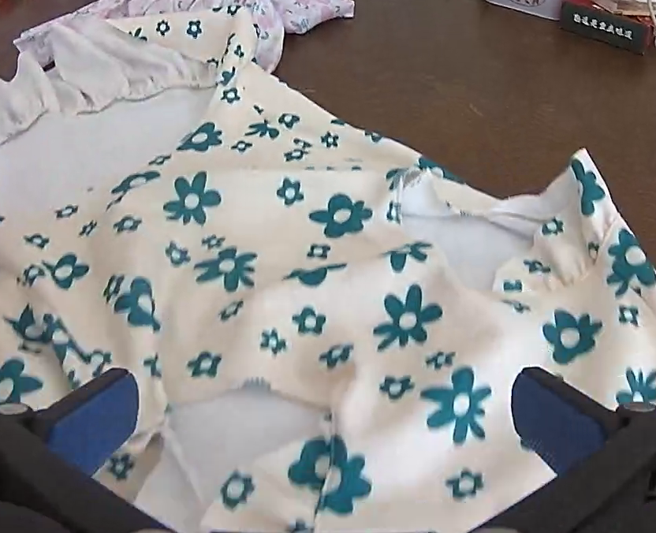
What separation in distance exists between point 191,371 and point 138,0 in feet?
1.30

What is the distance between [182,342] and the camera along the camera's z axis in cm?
25.3

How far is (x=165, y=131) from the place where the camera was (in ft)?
1.30

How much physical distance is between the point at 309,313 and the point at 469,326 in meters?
0.07

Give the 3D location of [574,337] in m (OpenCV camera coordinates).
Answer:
(0.114, 0.034, 0.256)

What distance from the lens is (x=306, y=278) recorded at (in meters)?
0.27

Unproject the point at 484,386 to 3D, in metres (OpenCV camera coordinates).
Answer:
(0.063, 0.049, 0.231)

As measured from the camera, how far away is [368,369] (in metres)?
0.24

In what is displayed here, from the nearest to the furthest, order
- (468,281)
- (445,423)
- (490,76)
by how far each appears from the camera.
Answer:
(445,423)
(468,281)
(490,76)

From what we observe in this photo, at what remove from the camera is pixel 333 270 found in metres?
0.28

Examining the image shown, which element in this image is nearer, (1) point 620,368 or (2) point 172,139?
(1) point 620,368

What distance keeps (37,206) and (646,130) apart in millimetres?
459

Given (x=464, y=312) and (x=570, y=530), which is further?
(x=464, y=312)

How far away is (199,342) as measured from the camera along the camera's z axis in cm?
25.4

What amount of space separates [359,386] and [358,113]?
25.1cm

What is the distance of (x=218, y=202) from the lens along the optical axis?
0.32 meters

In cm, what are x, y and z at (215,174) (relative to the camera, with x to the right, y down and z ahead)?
(-6.3, -5.1, 32.5)

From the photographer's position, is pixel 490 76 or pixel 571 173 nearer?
pixel 571 173

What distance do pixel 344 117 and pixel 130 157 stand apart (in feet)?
0.51

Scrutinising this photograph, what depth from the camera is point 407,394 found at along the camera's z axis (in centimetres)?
22.8

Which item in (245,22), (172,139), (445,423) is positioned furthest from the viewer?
(245,22)

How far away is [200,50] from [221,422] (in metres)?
0.33

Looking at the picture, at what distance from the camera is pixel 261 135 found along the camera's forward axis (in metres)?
0.38
